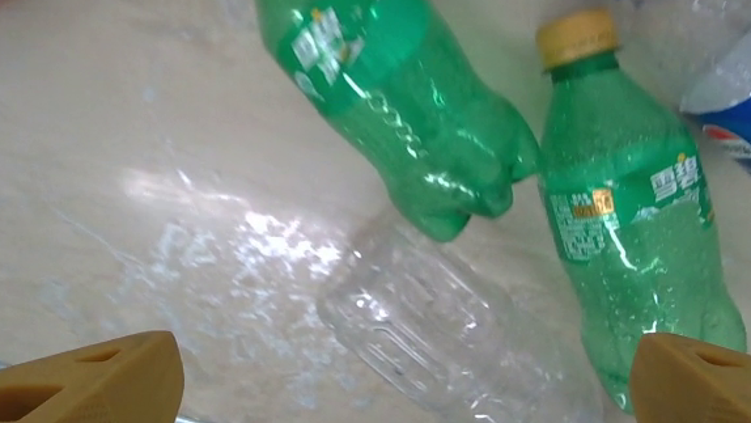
Q: Left/right offset of the label at (585, 214) with respect to the end effector in meters?
A: 0.067 to the right
Q: How far away along the pointing direction is the green bottle at (623, 183) from the gripper fingertips in meters? Just the number.
A: 0.094
Q: Left/right offset of the green bottle at (623, 183) with respect to the end effector in meters?
A: 0.078 to the right
Q: What's the remaining forward stroke to the label at (585, 214) in meters? Just the number.
A: 0.096
